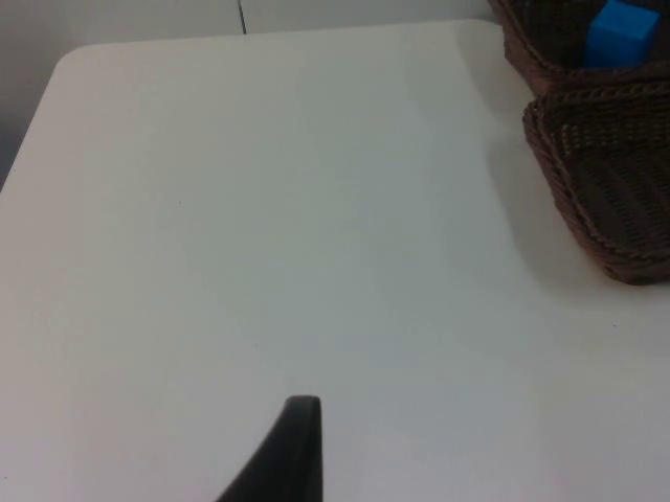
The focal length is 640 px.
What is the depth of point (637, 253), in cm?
43.1
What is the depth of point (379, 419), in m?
0.430
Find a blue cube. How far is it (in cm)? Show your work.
Location: (624, 30)
Edges: (588, 29), (648, 47)
Apparent size = √((648 − 588)² + (47 − 29)²) = 63 px
True size ≈ 5.6 cm
Distance = focal length × true size / apparent size = 640 × 5.6 / 63 = 56.9 cm
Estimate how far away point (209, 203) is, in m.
0.573
